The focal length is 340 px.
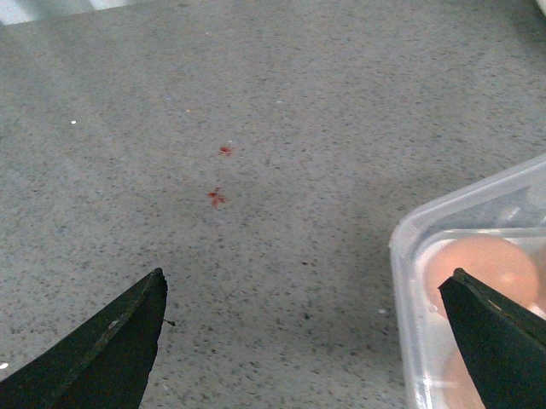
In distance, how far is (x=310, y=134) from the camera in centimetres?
27.8

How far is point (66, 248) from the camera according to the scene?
0.26m

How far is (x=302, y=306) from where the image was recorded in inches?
7.97

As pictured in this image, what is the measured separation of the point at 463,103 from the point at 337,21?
172 mm

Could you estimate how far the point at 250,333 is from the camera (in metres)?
0.20

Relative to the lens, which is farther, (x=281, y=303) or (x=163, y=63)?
(x=163, y=63)

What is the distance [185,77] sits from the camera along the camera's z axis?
355 mm

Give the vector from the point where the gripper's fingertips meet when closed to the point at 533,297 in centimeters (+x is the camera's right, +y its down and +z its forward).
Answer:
(9.6, 1.4, 3.4)

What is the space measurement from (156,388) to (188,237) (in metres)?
0.10

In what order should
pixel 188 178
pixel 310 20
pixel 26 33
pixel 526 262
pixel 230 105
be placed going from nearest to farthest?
pixel 526 262 → pixel 188 178 → pixel 230 105 → pixel 310 20 → pixel 26 33

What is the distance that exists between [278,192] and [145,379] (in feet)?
0.58

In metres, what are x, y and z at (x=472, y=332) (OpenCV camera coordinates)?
(0.052, 0.032, 0.087)

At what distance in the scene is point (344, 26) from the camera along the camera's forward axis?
0.36 metres

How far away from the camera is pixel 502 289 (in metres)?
0.13

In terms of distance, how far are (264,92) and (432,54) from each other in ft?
0.52

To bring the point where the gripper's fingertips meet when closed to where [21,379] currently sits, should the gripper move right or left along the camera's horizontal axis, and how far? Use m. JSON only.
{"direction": "left", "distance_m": 0.053}

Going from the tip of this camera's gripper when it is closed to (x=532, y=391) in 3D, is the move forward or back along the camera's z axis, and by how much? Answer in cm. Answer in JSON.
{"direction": "back", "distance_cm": 3.1}

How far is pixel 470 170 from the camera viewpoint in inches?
9.19

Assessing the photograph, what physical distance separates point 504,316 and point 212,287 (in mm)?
171

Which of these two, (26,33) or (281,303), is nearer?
(281,303)

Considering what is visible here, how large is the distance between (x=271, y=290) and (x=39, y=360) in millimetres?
155

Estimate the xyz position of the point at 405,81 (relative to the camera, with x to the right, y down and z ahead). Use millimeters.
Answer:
(116, -112, 295)

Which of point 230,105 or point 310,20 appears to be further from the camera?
point 310,20

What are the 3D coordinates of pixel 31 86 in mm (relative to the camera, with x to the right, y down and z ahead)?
(-285, -147, 400)

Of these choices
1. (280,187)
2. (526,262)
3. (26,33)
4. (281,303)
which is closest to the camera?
(526,262)

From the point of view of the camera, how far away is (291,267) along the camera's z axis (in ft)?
0.71

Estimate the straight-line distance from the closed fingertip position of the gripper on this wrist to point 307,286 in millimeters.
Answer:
111
